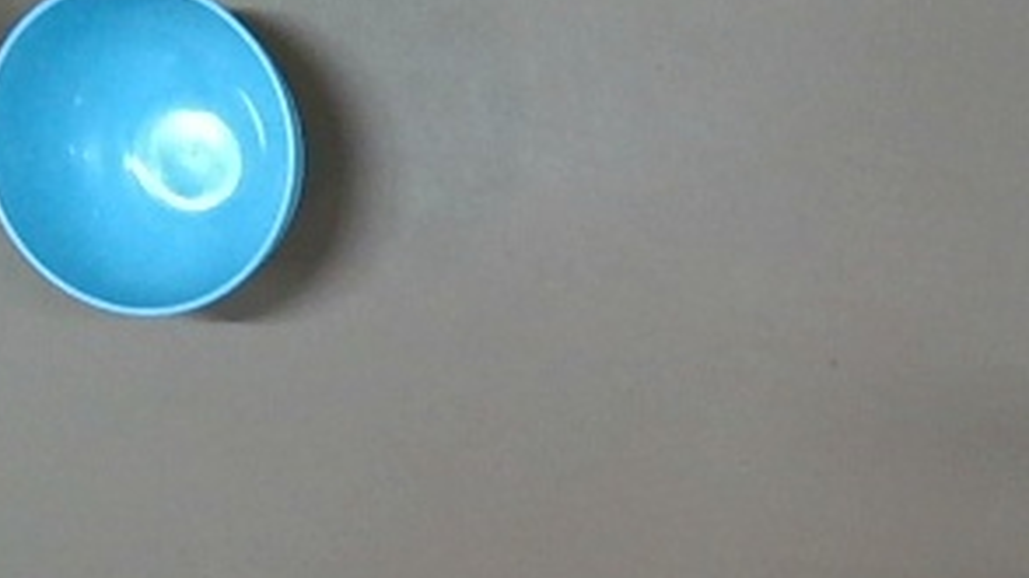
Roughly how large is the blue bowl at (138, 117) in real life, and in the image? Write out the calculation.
True size ≈ 13.3 cm
Opposite edges: (27, 258), (249, 35)
Size in the image = √((249 - 27)² + (258 - 35)²) = 315 px
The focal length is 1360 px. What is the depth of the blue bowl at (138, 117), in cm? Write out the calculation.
Distance = focal length × true size / size in the image = 1360 × 13.3 / 315 = 57.4 cm
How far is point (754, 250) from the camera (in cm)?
59.0
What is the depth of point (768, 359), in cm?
59.8
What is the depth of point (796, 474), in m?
0.607
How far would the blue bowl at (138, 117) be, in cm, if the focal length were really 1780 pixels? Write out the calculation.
Distance = focal length × true size / size in the image = 1780 × 13.3 / 315 = 75.2 cm
